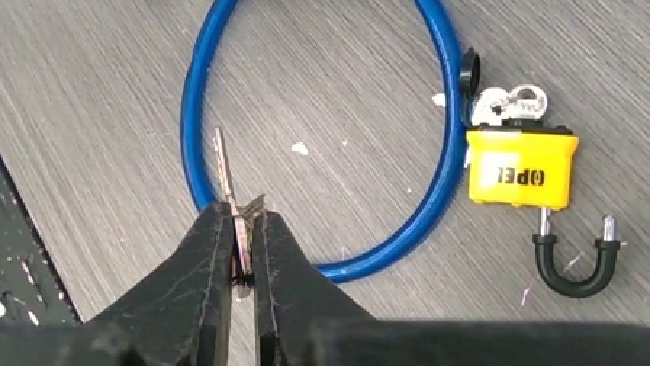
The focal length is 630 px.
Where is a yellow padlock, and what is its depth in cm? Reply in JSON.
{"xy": [520, 175], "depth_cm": 29.2}
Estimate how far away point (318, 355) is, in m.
0.034
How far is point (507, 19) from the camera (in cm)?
32.9
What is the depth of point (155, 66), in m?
0.423
